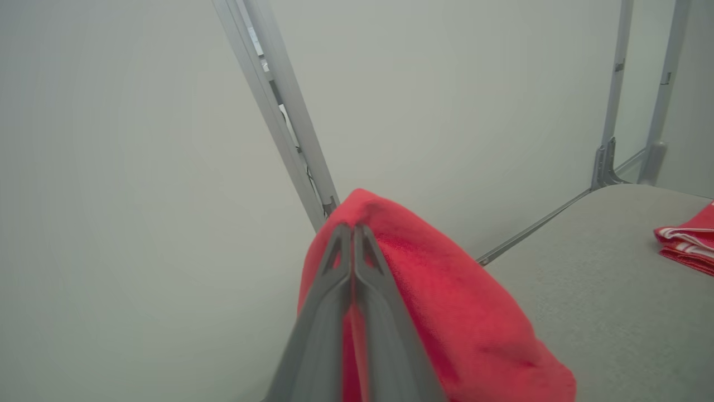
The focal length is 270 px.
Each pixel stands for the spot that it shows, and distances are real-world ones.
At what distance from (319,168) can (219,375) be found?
500 millimetres

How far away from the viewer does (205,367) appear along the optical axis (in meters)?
0.565

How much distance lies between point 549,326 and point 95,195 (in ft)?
2.116

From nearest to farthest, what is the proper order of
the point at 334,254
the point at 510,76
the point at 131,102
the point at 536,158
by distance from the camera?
the point at 334,254
the point at 131,102
the point at 510,76
the point at 536,158

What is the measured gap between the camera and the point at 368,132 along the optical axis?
55.2 centimetres

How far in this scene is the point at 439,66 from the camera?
22.18 inches

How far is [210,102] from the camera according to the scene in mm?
408

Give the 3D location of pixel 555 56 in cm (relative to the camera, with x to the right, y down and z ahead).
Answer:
(51.0, -35.3, 68.6)

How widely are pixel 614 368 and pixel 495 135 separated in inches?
21.27

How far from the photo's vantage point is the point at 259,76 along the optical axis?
1.411ft

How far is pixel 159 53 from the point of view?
0.362 metres

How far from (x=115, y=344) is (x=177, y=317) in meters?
0.107

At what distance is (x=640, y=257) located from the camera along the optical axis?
39.6 cm

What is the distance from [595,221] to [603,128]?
0.622 m

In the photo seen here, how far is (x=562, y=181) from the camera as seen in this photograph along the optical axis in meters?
0.908

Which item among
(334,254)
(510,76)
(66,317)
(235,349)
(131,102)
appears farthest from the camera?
(510,76)

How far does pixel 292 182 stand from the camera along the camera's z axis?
1.679 ft

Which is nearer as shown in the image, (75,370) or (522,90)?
(75,370)

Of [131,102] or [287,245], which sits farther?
[287,245]

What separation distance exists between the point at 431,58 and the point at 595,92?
2.077 feet

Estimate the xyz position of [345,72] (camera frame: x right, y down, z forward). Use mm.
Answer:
(-18, -217, 491)

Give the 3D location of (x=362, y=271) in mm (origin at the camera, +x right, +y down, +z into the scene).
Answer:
(2, 22, 77)

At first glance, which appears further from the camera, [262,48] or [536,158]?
[536,158]
